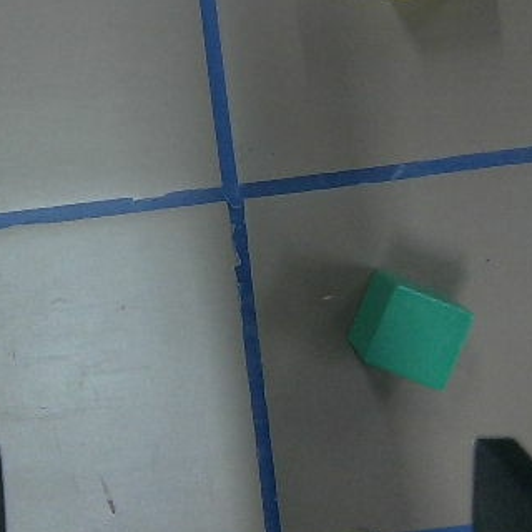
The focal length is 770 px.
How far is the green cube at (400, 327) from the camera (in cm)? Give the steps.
Physical span: about 6.1 cm
Endpoints: (359, 311), (460, 350)
Apparent span = sqrt((460 - 359)^2 + (350 - 311)^2) = 108 px
Distance = focal length * physical span / apparent span = 770 * 6.1 / 108 = 43.5 cm
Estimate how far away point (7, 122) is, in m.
0.481
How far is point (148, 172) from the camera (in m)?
0.483
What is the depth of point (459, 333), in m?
0.447
